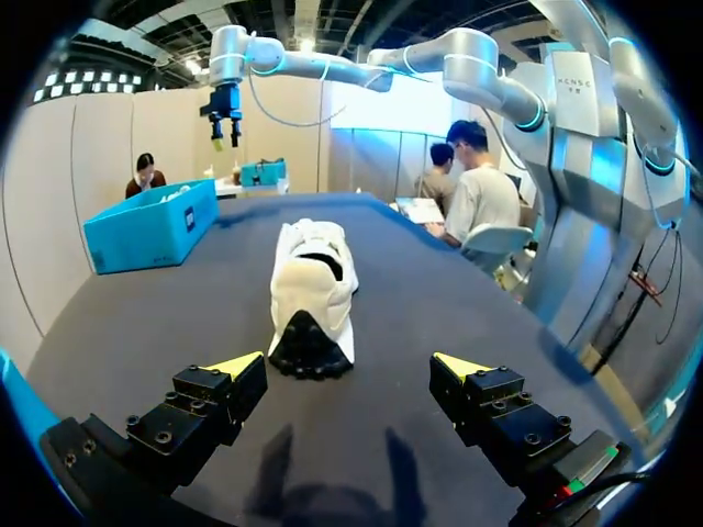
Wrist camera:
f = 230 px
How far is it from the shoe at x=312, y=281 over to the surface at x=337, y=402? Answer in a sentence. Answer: The Euclidean distance from the shoe at x=312, y=281 to the surface at x=337, y=402 measures 12.0 cm.
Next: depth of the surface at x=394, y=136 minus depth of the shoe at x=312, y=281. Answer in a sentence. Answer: The distance from the camera to the surface at x=394, y=136 exceeds that to the shoe at x=312, y=281 by 182.3 cm.
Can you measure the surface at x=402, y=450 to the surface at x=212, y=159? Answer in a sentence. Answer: The vector from the surface at x=402, y=450 to the surface at x=212, y=159 has a length of 287.2 cm.
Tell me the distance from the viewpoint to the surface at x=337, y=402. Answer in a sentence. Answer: Along the camera's viewing axis, the surface at x=337, y=402 is 19.7 cm out.
